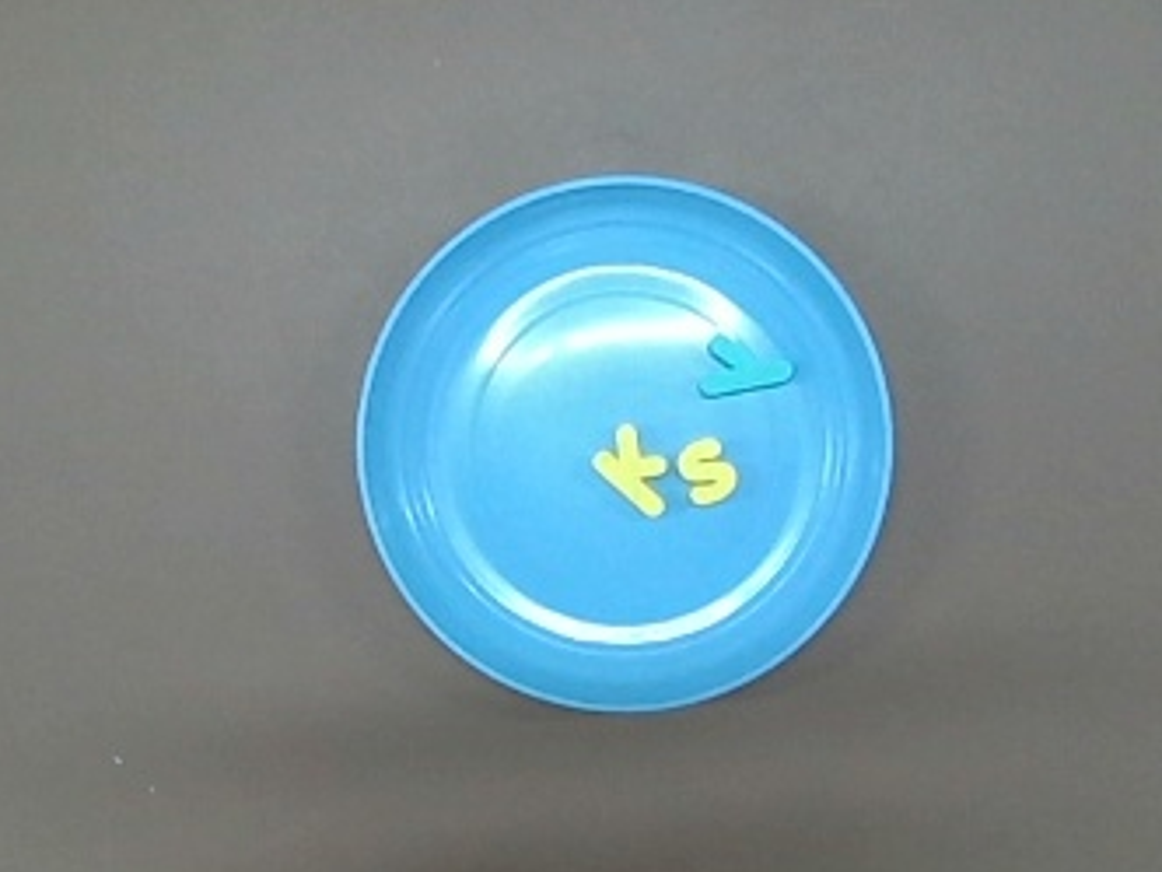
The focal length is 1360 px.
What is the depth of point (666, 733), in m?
0.54
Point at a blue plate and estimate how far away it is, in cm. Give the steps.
Pixel: (624, 436)
Endpoints: (358, 444), (890, 444)
Apparent size = 890 − 358 = 532 px
True size ≈ 19.7 cm
Depth = focal length × true size ÷ apparent size = 1360 × 19.7 ÷ 532 = 50.4 cm
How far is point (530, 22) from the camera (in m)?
0.51
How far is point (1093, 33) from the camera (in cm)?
50.0
